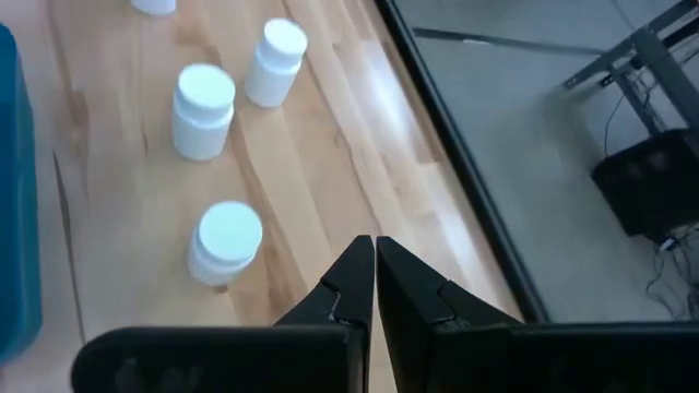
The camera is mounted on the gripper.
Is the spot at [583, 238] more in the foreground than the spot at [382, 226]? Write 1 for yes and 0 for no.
0
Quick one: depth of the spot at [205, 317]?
24.0 centimetres.
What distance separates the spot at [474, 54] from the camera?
224.2 centimetres.
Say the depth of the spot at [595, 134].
256.2 centimetres.
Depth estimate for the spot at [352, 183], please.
33.9 centimetres.
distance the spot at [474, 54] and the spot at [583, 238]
128.3 centimetres.
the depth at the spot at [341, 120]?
36.5 centimetres.
